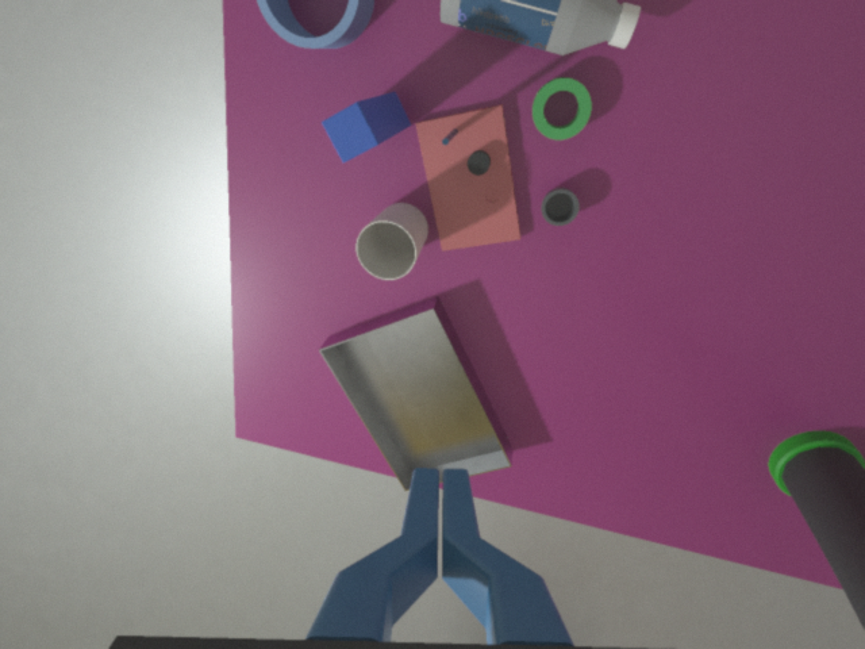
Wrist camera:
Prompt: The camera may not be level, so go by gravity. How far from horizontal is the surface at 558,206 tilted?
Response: 0 deg

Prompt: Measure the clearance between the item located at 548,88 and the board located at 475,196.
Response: 1.0 inches

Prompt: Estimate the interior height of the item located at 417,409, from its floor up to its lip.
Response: 1.3 inches

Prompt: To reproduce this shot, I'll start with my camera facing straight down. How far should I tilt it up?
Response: 29 deg

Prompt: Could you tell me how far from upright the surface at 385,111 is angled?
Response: 0 deg

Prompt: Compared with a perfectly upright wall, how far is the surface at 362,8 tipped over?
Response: 1 deg

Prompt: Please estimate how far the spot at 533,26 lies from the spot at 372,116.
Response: 5.7 inches

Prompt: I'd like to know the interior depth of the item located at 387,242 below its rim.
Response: 2.8 inches

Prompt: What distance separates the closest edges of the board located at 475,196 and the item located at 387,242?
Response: 0.5 inches

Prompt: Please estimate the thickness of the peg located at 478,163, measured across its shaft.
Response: 0.9 inches

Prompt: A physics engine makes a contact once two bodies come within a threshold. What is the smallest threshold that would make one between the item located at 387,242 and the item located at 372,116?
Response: 2.4 inches

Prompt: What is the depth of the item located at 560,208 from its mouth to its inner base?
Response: 0.6 inches

